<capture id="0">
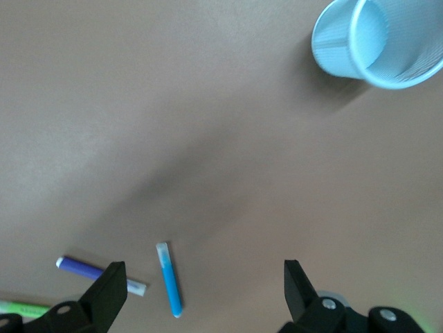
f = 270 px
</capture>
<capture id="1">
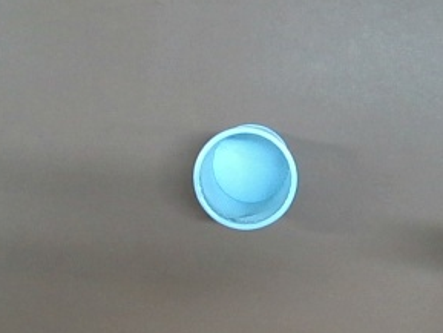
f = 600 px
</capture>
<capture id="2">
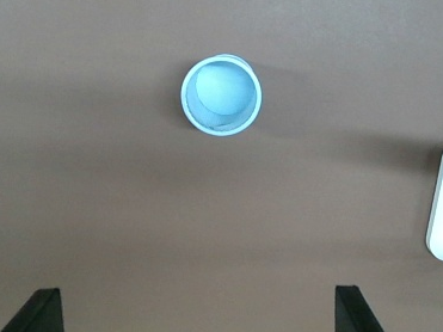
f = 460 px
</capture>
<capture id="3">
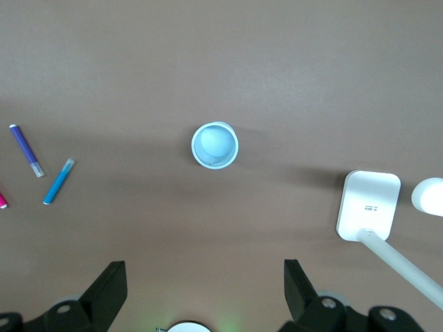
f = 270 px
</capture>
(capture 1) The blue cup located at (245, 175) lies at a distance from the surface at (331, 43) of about 16 centimetres.
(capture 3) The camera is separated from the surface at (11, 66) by 60 centimetres.
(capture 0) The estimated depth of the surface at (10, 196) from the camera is 36 centimetres.
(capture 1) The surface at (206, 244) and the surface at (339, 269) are 14 centimetres apart.
